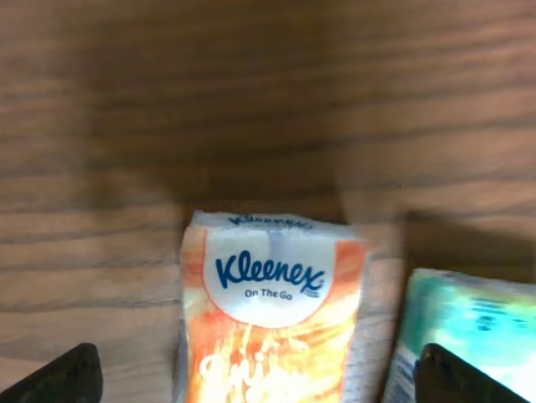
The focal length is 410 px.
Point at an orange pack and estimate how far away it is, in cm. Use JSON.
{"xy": [272, 266], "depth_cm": 10.7}
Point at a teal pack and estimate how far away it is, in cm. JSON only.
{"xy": [521, 331], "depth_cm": 11.3}
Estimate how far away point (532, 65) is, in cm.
13.1
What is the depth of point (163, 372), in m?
0.144
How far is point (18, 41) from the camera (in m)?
0.122
